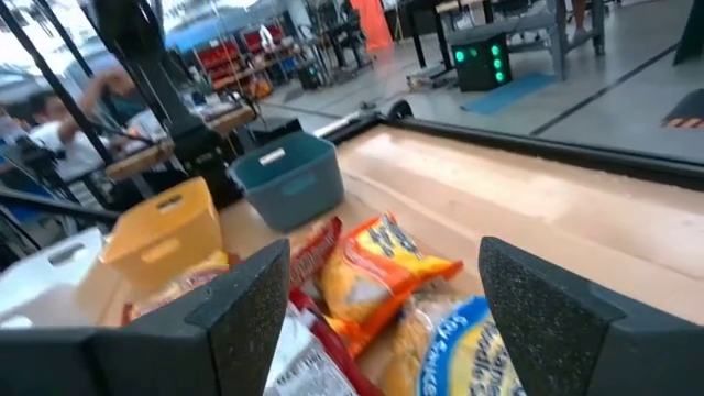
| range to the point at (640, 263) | 25.8 centimetres. |
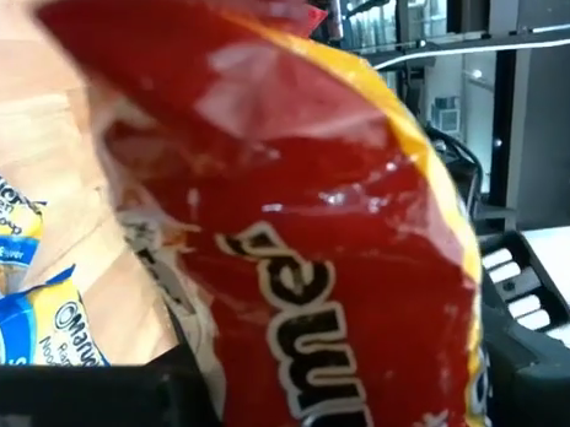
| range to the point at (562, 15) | 238.9 centimetres. |
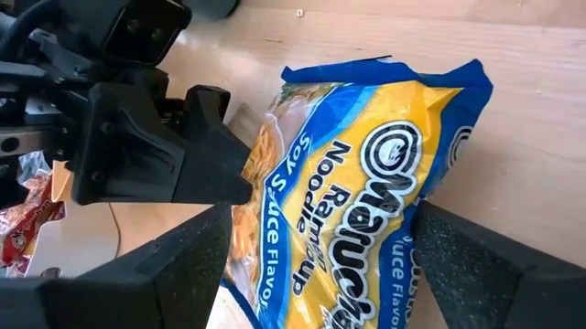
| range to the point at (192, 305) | 7.2 centimetres. |
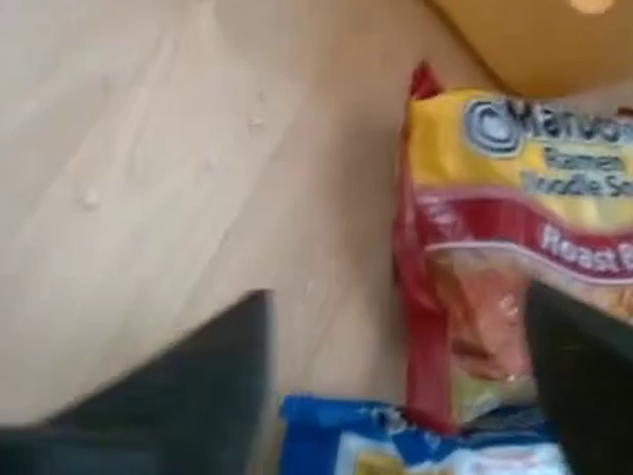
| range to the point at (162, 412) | 6.3 centimetres. |
